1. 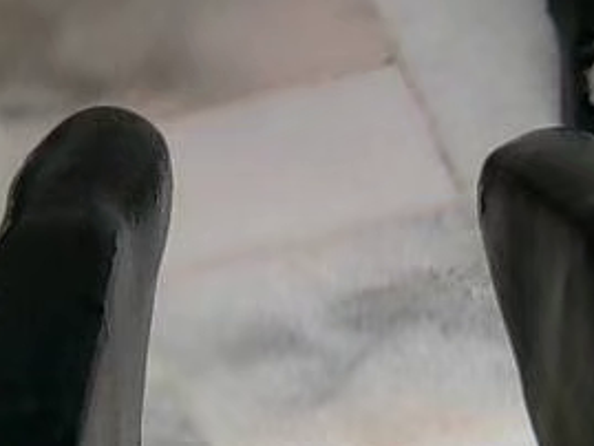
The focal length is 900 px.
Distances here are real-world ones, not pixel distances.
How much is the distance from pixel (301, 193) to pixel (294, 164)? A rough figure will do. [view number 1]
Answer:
2 cm
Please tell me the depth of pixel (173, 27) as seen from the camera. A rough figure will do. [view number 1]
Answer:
64 cm
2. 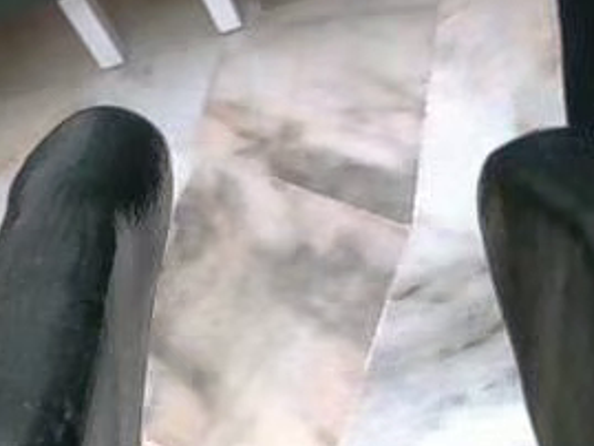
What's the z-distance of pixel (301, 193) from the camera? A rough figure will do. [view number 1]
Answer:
67 cm
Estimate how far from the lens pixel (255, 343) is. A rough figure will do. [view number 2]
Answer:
97 cm
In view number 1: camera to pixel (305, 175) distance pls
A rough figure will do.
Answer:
66 cm
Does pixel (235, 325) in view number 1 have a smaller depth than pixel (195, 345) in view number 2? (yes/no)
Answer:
yes
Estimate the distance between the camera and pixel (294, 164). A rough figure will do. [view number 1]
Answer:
66 cm
